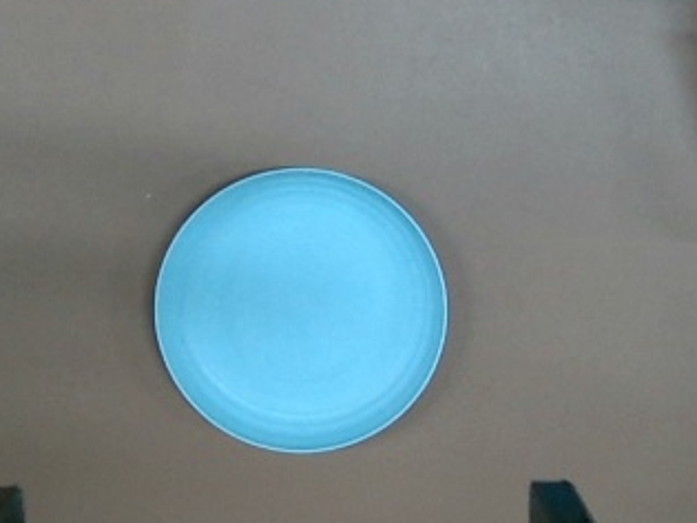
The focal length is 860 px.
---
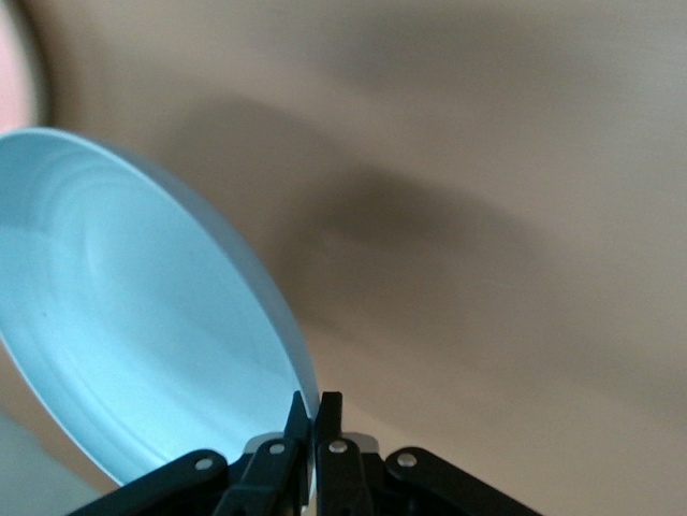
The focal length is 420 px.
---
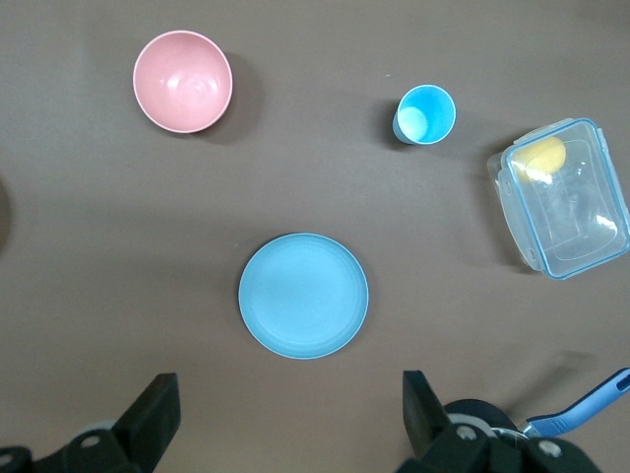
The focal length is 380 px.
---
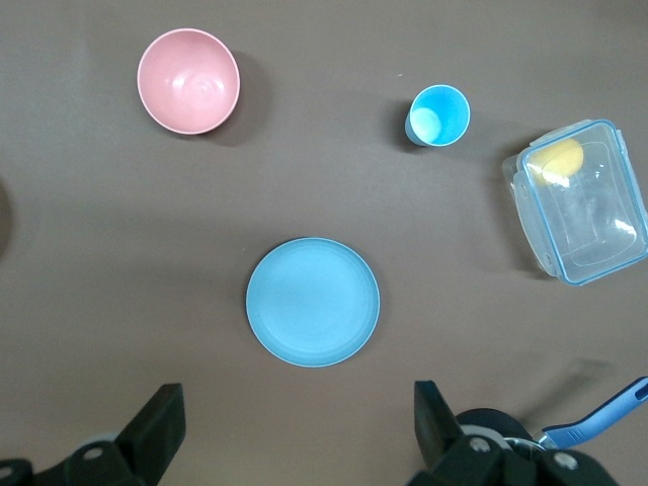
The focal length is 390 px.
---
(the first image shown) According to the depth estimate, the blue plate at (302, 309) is 61.0 cm from the camera.
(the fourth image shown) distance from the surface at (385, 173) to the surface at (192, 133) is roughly 28.3 cm
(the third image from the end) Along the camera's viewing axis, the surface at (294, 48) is 24.7 cm out.
